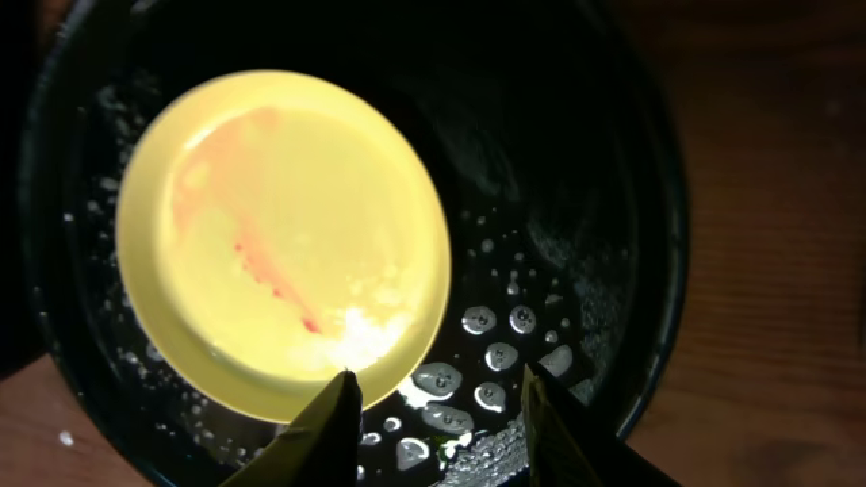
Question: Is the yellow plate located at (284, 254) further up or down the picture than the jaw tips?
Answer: Up.

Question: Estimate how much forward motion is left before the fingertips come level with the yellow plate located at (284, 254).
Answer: Approx. 14.2 centimetres.

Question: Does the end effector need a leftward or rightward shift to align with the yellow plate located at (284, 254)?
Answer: Left.

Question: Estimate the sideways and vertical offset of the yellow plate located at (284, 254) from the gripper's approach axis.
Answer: Left: 8.0 centimetres / down: 3.5 centimetres.

